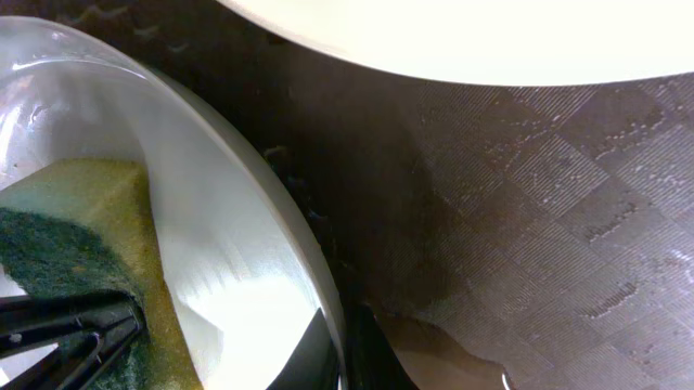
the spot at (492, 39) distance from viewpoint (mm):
65
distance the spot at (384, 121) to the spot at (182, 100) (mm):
56
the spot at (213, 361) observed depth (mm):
129
